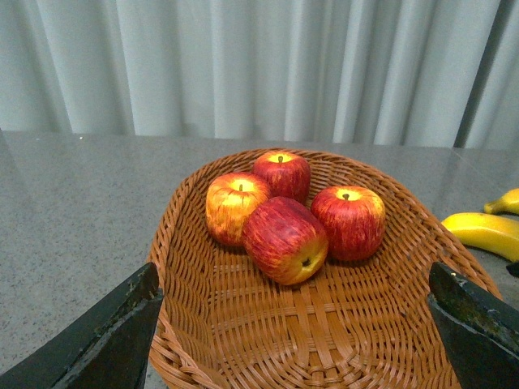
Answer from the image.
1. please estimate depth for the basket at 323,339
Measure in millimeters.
239
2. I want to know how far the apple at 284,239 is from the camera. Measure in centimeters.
25.4
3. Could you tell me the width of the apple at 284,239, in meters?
0.074
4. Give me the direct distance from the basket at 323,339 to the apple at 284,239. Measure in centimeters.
8.0
